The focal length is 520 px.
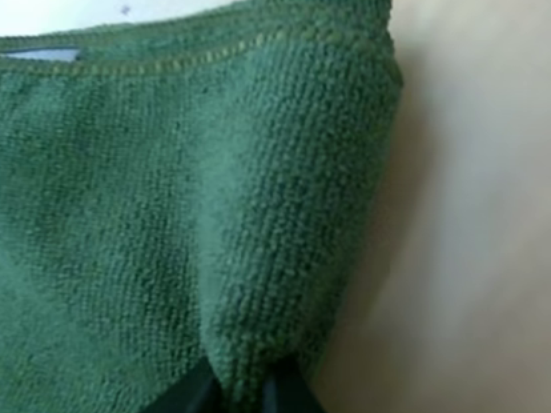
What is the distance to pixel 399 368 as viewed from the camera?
0.413 ft

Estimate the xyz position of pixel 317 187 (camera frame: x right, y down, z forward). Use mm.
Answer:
(9, -4, 105)

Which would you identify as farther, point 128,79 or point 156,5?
point 156,5

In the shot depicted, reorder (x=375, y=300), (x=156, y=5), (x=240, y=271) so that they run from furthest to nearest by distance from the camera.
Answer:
(x=156, y=5)
(x=375, y=300)
(x=240, y=271)

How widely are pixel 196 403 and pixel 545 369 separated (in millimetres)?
78

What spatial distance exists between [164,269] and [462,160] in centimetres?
8.0

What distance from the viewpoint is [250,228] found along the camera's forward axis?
0.10 metres

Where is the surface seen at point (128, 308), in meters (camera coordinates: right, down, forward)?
(-0.036, 0.025, 0.129)

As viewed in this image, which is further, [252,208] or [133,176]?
[133,176]

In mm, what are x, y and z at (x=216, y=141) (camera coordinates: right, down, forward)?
(-13, -15, 120)

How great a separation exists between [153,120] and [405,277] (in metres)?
0.08

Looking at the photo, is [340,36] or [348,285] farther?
[348,285]

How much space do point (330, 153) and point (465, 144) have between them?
0.154ft

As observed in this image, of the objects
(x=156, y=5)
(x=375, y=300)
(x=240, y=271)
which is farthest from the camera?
(x=156, y=5)

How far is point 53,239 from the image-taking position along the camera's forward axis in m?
0.14

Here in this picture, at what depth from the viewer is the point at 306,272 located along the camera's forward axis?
0.343 feet

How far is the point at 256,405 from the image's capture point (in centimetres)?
9.8

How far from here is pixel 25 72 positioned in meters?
0.16

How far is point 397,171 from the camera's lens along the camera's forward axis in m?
0.14

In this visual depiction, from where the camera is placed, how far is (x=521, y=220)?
121 mm

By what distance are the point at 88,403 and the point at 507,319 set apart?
0.359 feet

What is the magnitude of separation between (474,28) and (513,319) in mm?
78

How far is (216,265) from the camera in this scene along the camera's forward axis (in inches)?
4.21
